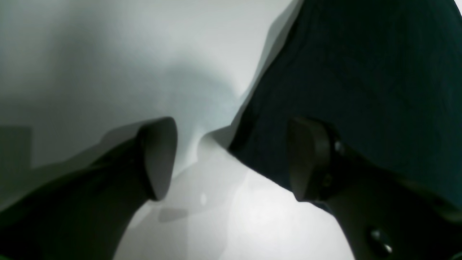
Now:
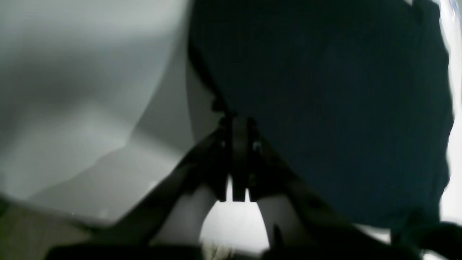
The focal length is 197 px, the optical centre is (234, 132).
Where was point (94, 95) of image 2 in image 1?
[109, 112]
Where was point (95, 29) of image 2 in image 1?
[129, 14]
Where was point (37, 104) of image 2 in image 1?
[17, 115]
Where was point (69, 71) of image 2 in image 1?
[78, 71]
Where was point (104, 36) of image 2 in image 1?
[140, 26]
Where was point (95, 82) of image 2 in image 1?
[114, 93]
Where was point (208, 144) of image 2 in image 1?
on the gripper
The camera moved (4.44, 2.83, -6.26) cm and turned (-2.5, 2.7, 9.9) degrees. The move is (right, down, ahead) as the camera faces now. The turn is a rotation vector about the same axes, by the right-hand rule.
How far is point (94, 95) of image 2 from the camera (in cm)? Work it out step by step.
Match in image 1: (109, 112)
Lens distortion: small
Corrected for the turn = (109, 112) rotated by (2.5, -2.7, -9.9) degrees = (93, 126)
Shift in y = 126 - 95 = 31 px
Pixels from centre = 126 - 132 = -6 px
Depth = (focal length · move down - pixels from centre · move ahead) / shift = (197 · 2.83 - (-6) · (-6.26)) / 31 = (557.51 - 37.56) / 31 = 519.95 / 31 = 16.8 cm
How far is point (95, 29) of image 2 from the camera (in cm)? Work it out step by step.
Match in image 1: (129, 14)
Lens distortion: small
Corrected for the turn = (129, 14) rotated by (2.5, -2.7, -9.9) degrees = (93, 20)
Shift in y = 20 - 29 = -9 px, too small to triangulate
Depth by eye ≈ 16.7 cm
